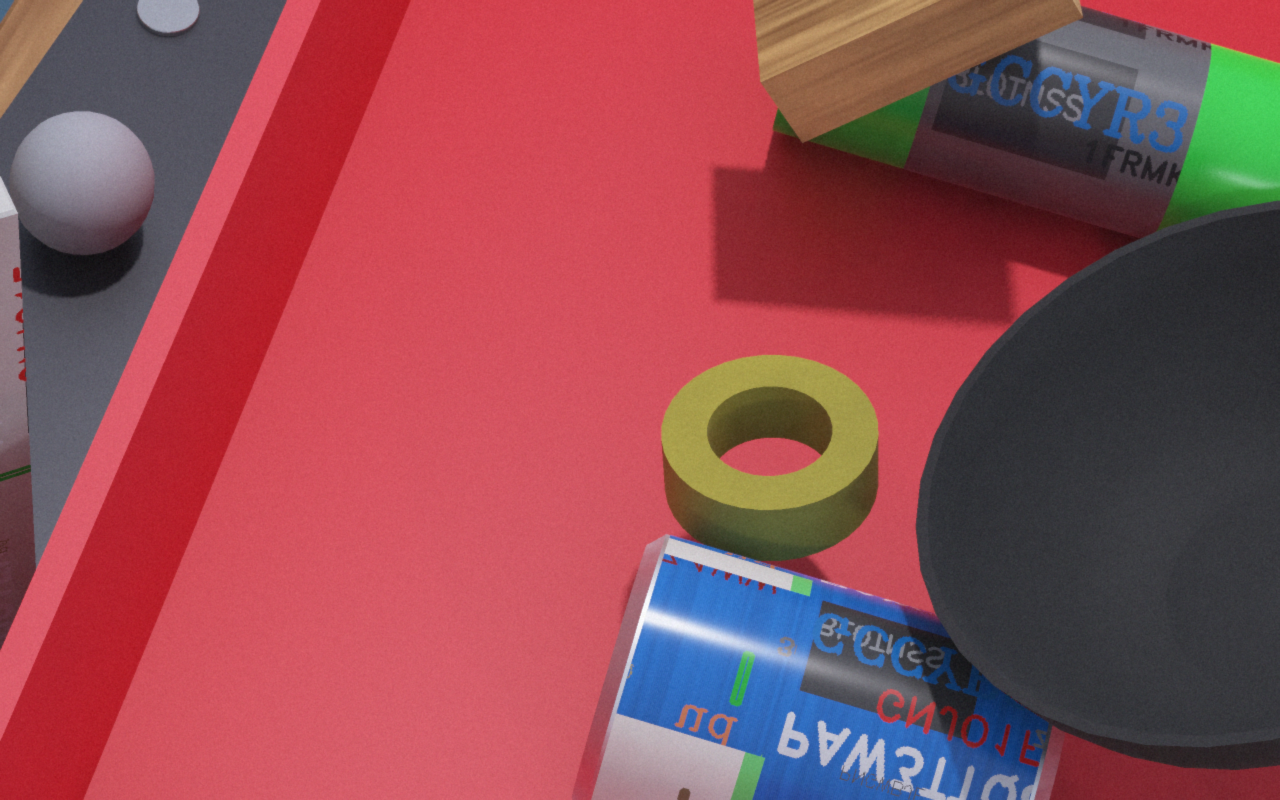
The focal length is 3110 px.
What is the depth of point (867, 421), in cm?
79.2
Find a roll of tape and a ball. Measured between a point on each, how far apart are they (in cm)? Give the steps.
Roll of tape: pixel (778, 502), depth ≈ 77.3 cm
Ball: pixel (82, 183), depth ≈ 84.4 cm
Difference across the image ≈ 20.4 cm
Depth difference = 84.4 − 77.3 = 7.1 cm
Total distance = √(difference across the image² + depth difference²) = √(20.4² + 7.1²) = 21.6 cm
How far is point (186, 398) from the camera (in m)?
0.759
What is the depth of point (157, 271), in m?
0.875
